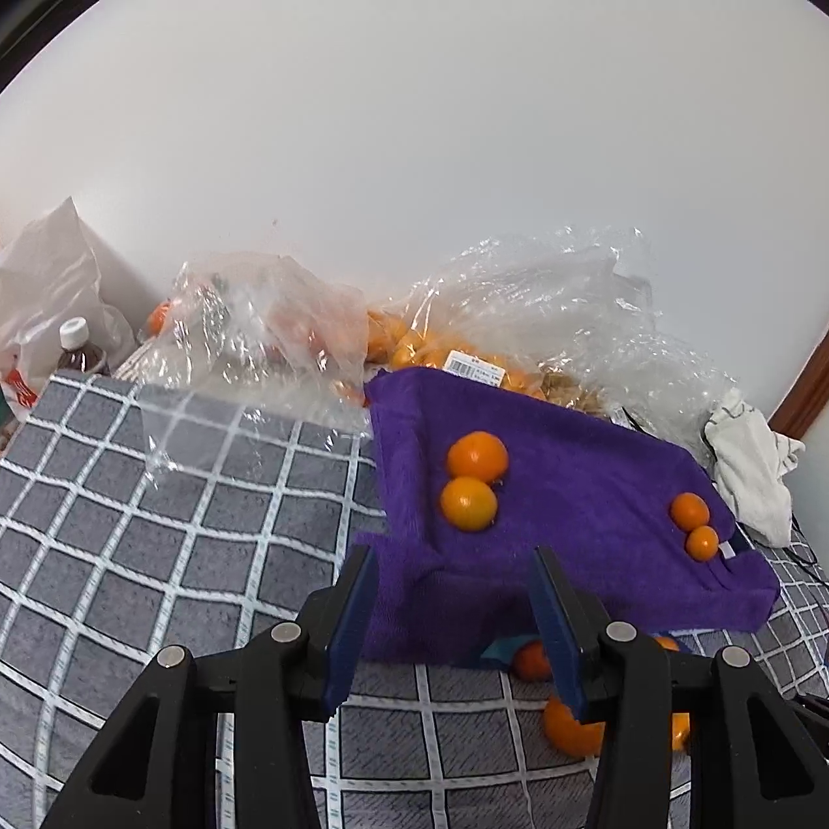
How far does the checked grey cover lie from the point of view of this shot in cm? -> about 20.1 cm
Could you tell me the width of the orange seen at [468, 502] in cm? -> about 3.6 cm
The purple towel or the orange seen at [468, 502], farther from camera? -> the purple towel
